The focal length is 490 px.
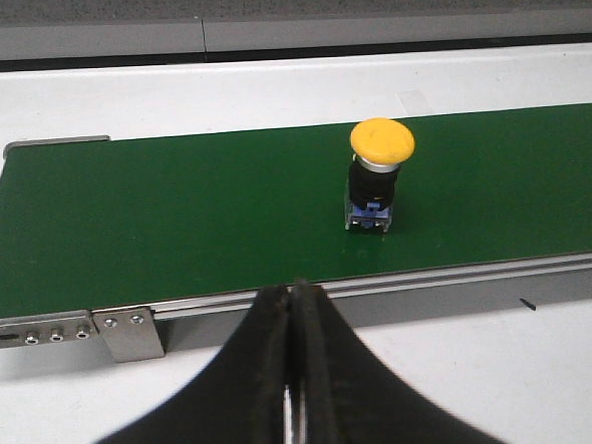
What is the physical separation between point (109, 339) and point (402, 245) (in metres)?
0.202

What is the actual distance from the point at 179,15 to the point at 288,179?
0.270m

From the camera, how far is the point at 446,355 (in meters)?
0.362

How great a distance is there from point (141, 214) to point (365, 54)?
0.378 m

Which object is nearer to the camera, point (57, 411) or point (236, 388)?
point (236, 388)

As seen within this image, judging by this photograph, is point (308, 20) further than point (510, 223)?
Yes

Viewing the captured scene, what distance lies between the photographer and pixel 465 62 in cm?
59.5

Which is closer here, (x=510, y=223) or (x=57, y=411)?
(x=57, y=411)

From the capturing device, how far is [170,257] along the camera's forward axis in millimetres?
322

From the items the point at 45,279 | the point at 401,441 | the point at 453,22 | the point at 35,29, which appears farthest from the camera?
the point at 453,22

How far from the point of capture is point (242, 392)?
0.073m

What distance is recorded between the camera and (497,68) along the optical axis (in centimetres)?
59.1

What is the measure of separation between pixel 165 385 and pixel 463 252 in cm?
22.1

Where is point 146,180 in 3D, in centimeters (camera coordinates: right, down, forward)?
(-11.0, -3.1, 36.3)

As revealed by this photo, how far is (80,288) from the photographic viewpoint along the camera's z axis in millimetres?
304

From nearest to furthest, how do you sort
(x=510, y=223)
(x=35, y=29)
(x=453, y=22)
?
(x=510, y=223)
(x=35, y=29)
(x=453, y=22)

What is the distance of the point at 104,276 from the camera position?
0.311 meters

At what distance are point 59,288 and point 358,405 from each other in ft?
0.918

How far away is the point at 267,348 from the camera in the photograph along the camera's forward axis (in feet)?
0.288

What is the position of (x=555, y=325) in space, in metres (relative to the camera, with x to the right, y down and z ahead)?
(0.197, 0.078, 0.382)

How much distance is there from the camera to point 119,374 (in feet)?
1.124

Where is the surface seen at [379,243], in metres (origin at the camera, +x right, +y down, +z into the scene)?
(0.057, 0.014, 0.336)

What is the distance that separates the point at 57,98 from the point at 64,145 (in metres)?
0.171
